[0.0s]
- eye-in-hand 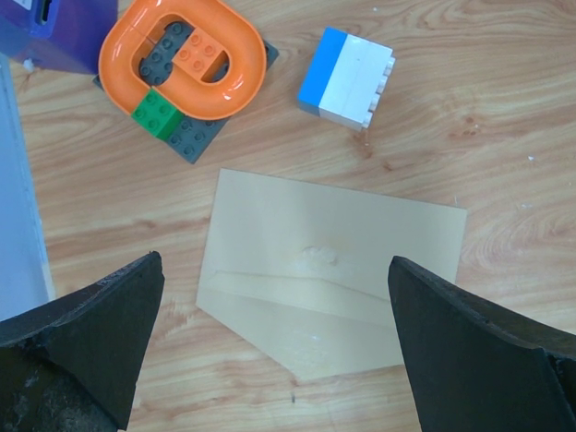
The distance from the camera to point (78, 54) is 35.1 cm.
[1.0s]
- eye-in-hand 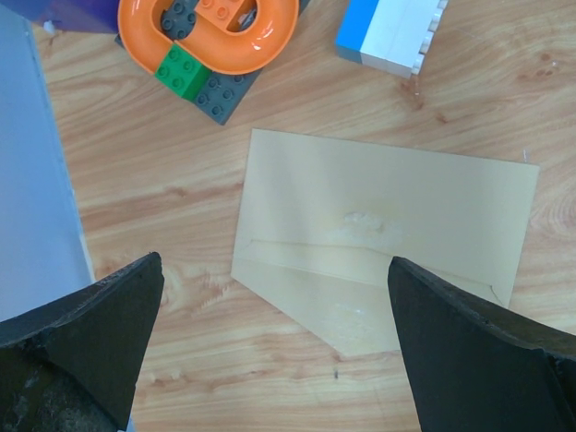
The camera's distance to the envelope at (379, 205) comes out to 31.6 cm.
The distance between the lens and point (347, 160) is 31.9 cm.
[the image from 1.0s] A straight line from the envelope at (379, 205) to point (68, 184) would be 30.0 cm long.
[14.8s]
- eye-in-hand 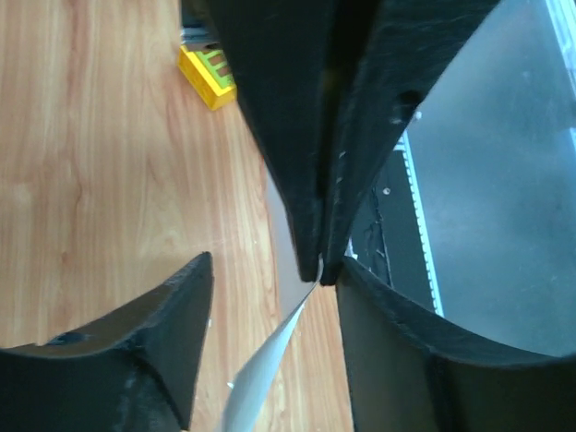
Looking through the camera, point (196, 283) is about 11.8 cm away.
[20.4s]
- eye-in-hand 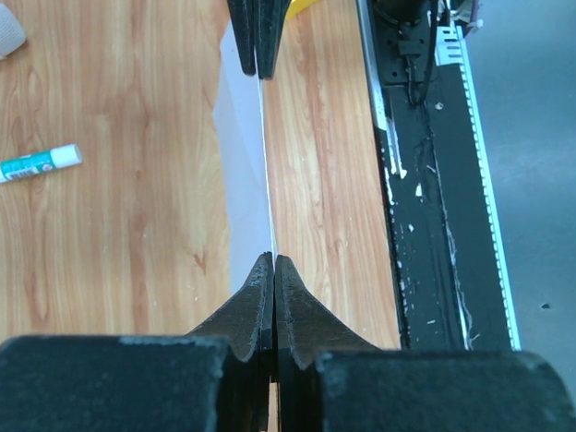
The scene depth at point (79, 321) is 38.0 cm.
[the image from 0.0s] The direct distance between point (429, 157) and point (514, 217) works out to 8.5 cm.
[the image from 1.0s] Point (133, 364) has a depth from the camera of 11.8 cm.
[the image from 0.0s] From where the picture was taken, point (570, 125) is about 33.0 cm away.
